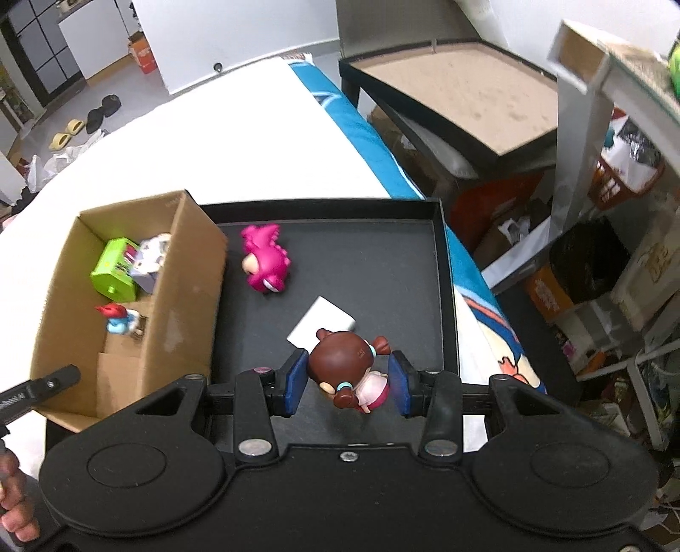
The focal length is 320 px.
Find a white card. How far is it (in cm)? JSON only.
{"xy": [322, 315], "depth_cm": 25.6}
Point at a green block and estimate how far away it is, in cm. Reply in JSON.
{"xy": [109, 277], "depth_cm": 24.1}
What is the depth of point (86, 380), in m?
0.223
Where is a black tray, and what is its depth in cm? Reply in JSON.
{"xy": [376, 257], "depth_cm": 29.6}
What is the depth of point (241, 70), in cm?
47.2
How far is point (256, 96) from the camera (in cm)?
42.3
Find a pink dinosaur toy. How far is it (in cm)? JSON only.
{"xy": [265, 263], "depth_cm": 26.4}
